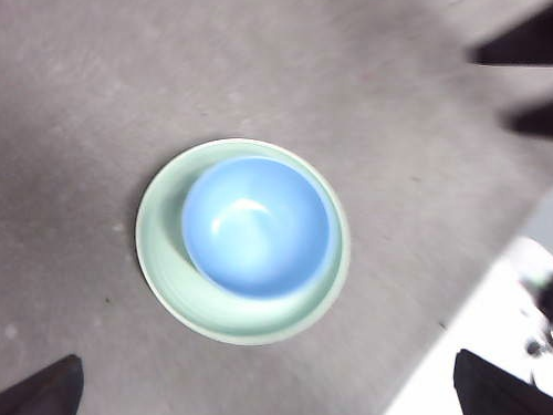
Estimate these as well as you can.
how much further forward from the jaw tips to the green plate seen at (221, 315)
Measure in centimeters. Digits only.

30.6

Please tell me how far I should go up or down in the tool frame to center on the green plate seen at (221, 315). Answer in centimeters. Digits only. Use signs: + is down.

15.2

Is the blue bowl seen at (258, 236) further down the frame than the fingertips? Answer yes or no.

no

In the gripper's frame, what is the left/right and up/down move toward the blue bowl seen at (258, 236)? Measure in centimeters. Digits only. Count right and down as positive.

[-1.3, 9.5]

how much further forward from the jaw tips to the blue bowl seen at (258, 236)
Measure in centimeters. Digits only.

36.4

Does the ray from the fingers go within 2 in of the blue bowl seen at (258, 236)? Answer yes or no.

no

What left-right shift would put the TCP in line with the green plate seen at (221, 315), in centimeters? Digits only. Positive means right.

-4.6

